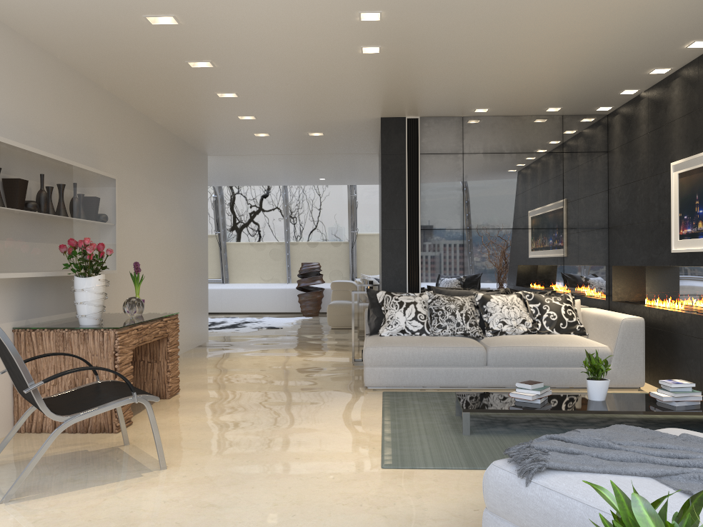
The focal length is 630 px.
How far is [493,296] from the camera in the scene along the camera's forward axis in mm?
6692

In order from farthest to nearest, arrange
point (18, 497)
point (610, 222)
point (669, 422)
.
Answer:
1. point (610, 222)
2. point (669, 422)
3. point (18, 497)

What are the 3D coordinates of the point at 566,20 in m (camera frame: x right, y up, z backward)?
(1.51, 1.71, -4.44)

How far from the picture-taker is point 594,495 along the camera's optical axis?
2099 mm

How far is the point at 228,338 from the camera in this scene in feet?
33.4

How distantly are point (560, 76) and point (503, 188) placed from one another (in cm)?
177

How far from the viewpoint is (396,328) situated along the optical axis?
6470 mm

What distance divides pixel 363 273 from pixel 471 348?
9.51 meters

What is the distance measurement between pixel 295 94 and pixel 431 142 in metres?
1.81

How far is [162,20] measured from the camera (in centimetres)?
441

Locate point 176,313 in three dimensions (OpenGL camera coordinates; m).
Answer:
(-1.61, -0.46, -5.81)

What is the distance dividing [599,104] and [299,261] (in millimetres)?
9550

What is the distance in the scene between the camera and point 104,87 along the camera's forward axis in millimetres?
6067

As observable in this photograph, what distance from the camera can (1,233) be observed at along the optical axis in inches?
162

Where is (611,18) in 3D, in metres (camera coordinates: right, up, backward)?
(1.81, 1.71, -4.41)

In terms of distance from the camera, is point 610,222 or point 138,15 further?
point 610,222

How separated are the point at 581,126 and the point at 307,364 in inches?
166

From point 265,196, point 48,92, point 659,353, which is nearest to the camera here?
point 48,92

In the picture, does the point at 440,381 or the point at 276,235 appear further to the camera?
the point at 276,235

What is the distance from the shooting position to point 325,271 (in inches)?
608

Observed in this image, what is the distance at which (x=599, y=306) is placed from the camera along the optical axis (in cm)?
727

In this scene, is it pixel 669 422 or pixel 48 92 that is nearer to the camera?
pixel 669 422

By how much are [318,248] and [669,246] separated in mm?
10178
